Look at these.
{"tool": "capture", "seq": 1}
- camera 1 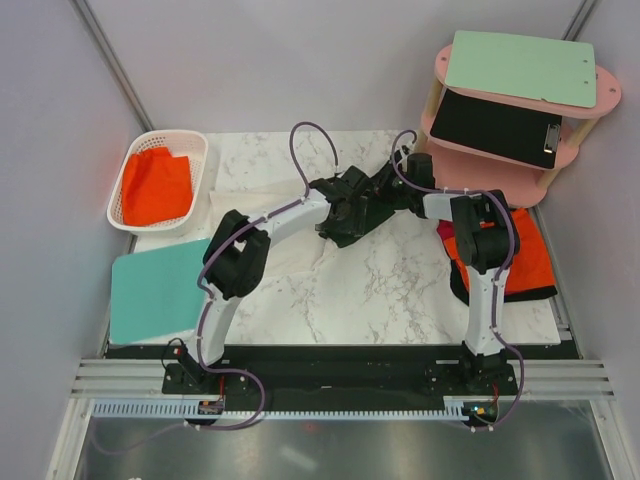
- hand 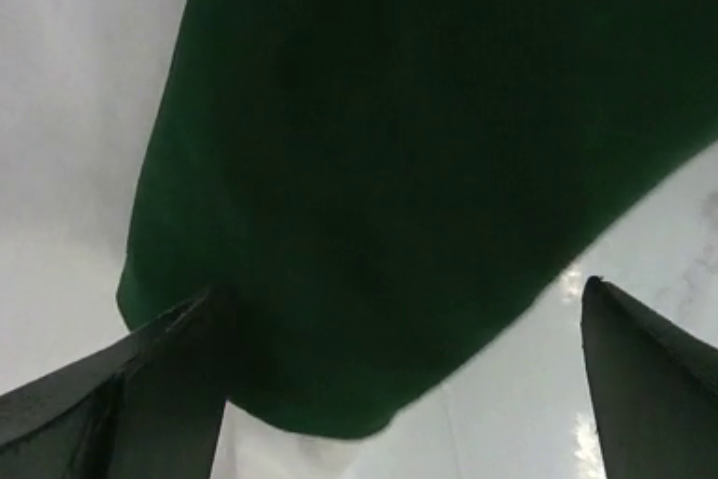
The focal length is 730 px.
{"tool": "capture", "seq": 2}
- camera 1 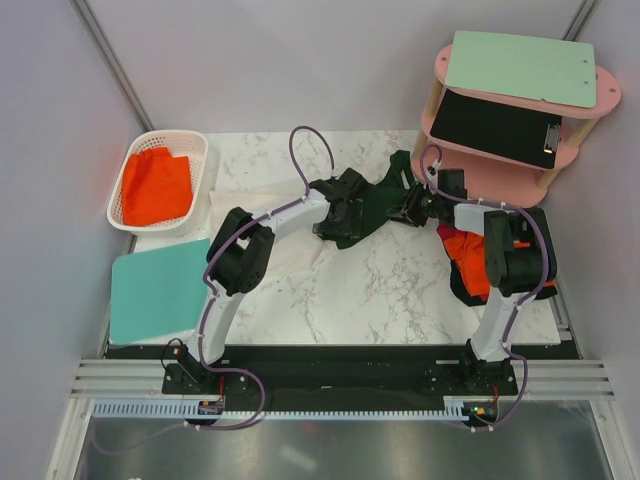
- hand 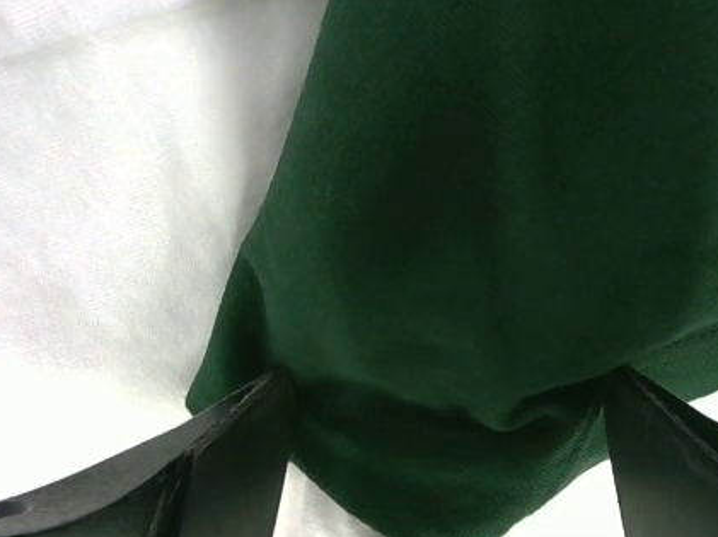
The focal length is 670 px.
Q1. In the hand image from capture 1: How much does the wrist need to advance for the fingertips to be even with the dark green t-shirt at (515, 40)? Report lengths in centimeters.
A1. approx. 4.8 centimetres

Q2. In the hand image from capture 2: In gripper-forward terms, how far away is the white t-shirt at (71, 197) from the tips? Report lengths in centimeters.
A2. approx. 2.0 centimetres

